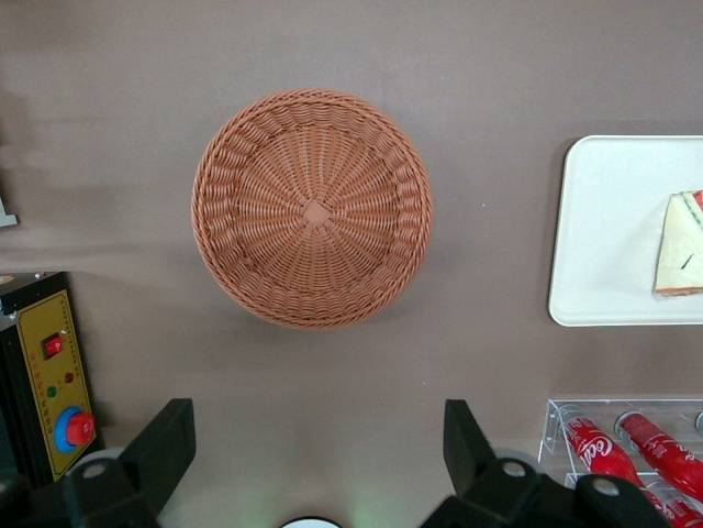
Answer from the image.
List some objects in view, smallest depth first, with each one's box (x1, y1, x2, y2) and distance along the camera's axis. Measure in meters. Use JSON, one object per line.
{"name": "black yellow control box", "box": [0, 273, 102, 487], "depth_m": 0.524}
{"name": "red soda bottle", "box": [559, 404, 663, 514], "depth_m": 0.551}
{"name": "round wicker basket", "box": [192, 89, 433, 329], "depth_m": 0.561}
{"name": "red soda bottle", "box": [615, 411, 703, 502], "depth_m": 0.562}
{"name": "cake slice", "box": [655, 191, 703, 296], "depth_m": 0.568}
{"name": "white rectangular tray", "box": [549, 135, 703, 326], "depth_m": 0.578}
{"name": "clear plastic bin", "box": [538, 399, 703, 488], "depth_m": 0.667}

